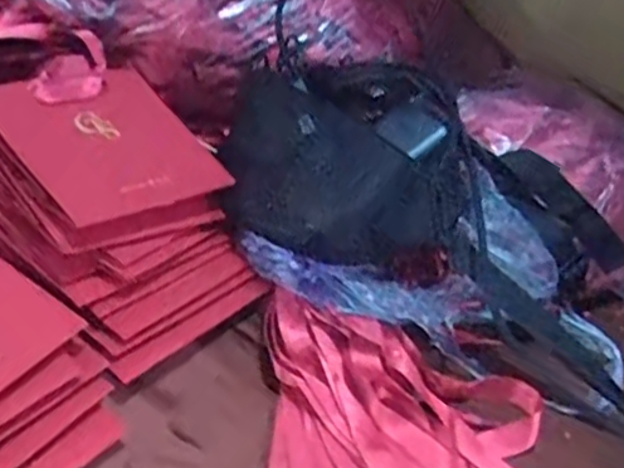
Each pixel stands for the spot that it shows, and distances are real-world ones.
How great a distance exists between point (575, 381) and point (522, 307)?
2.43 inches

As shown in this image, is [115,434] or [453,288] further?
[453,288]

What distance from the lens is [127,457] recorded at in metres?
0.49

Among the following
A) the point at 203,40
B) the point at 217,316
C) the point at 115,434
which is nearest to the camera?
the point at 115,434

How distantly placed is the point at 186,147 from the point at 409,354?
0.761 ft

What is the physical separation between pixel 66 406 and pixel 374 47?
469 mm

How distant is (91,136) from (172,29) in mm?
183

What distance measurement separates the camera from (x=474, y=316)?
0.56 metres

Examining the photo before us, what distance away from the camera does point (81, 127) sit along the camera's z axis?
580 millimetres

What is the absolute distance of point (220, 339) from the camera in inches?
22.36

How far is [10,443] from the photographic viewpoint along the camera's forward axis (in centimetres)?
45.8

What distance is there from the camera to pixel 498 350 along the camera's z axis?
55.9 cm

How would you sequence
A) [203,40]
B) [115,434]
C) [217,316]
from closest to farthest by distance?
[115,434]
[217,316]
[203,40]

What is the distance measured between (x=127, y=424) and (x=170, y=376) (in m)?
0.05

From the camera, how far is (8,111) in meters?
0.55

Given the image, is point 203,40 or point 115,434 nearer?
point 115,434

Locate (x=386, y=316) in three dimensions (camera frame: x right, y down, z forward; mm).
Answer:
(55, 60, 567)

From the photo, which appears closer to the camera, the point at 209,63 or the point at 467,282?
the point at 467,282

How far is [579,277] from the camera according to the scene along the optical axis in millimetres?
572

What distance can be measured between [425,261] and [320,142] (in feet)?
0.41

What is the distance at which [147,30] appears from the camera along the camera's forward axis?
713mm

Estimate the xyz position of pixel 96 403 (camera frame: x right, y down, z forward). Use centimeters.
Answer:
(-13.5, 10.6, 49.0)

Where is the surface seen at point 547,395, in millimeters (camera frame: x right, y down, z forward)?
(168, 115, 548)
